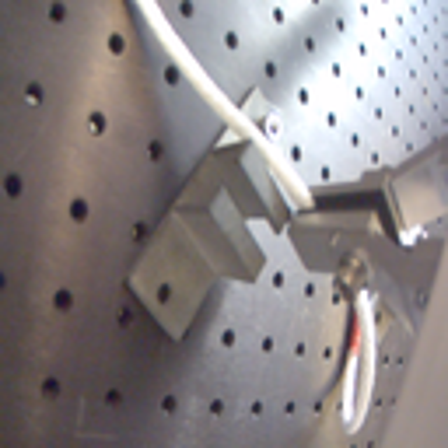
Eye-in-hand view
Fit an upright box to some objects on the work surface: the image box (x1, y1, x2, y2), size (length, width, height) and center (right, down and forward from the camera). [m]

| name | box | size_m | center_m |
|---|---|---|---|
| gray metal bracket | [130, 133, 287, 340] | [0.065, 0.030, 0.029] | [-0.003, 0.003, 0.143] |

